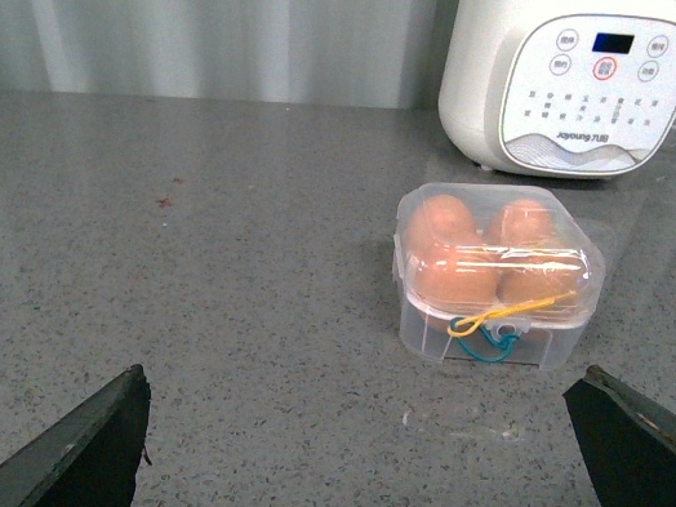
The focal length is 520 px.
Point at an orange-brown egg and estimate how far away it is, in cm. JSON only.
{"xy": [456, 278], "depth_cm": 24.9}
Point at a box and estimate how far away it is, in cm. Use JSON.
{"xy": [498, 268], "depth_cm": 24.9}
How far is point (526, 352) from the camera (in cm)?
26.4
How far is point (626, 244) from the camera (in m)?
0.406
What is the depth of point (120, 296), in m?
0.309
